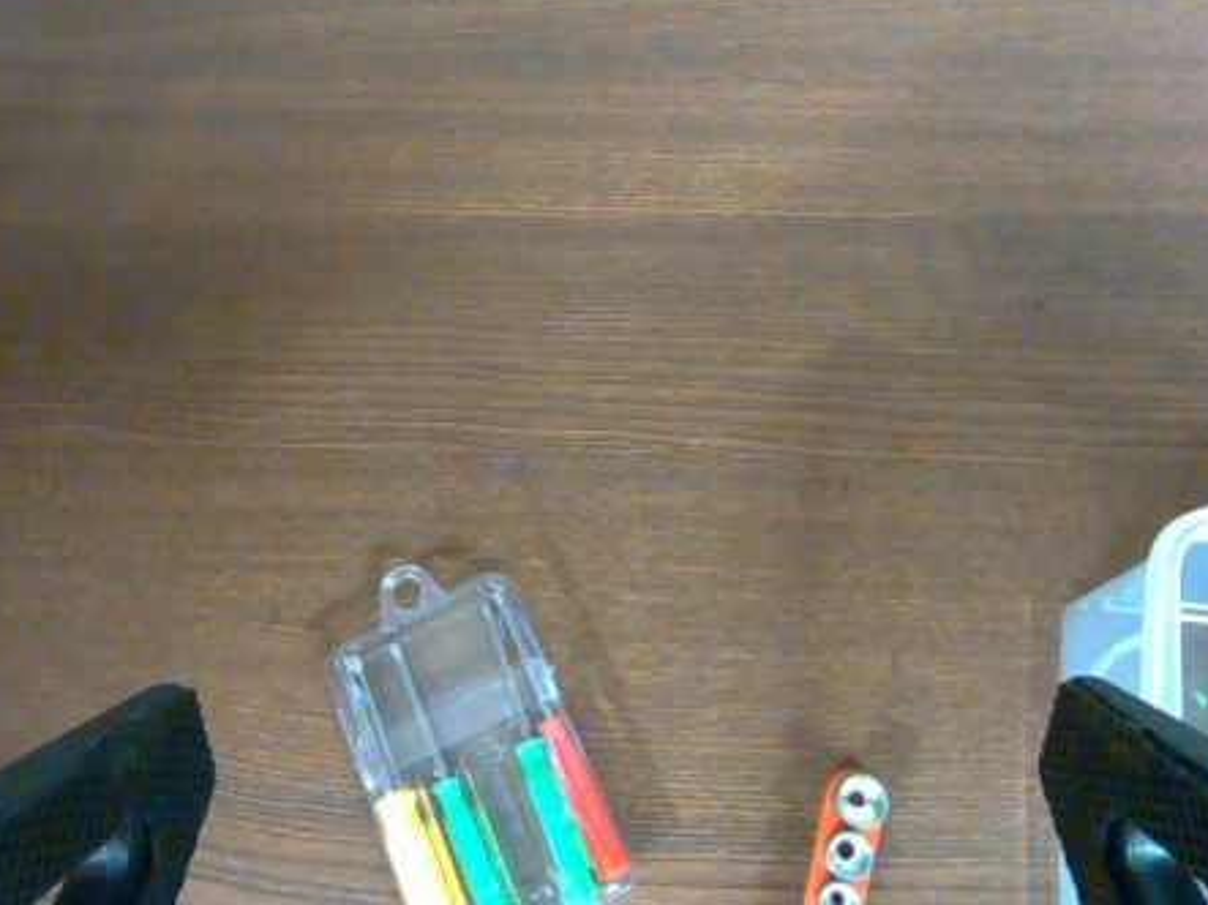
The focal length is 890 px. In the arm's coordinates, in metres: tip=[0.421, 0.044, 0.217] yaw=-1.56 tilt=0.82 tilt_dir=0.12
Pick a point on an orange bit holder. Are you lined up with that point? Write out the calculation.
Orange bit holder: at (849, 838)
Where the gripper would land if lowered vertically: (698, 747)
Gap right in the image ≈ 0.048 m
Gap up in the image ≈ -0.028 m
Image right, in the arm's axes = (cos(yaw), sin(yaw)) = (cos(-1.56), sin(-1.56)) = (0.011, -1.000)
Image up, in the arm's axes = (-sin(yaw), cos(yaw)) = (1.000, 0.011)
Move = gap right × image right + gap up × image up = 0.048 × (0.011, -1.000) + (-0.028) × (1.000, 0.011) = (-0.027, -0.048) m
Goal = tip + move = (0.421, 0.044) + (-0.027, -0.048) = (0.394, -0.004) m
Distance to move = √((-0.027)² + (-0.048)²) = 0.055 m
Lined up (within 0.02 m)? 0.055 ≥ 0.02, so no
